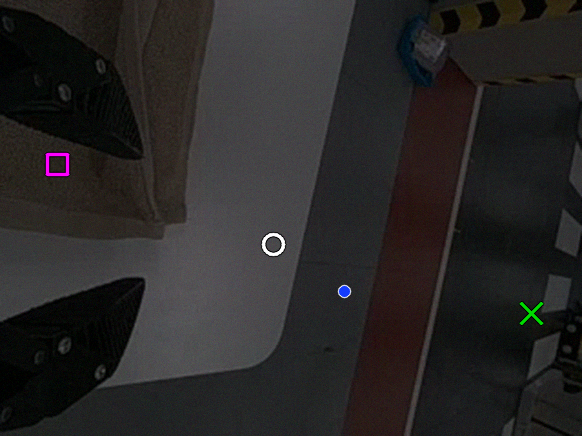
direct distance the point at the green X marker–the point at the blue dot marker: 438.8 centimeters
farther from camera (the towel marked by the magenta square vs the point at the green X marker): the point at the green X marker
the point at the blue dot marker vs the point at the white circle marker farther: the point at the blue dot marker
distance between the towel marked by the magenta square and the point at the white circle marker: 21.4 centimeters
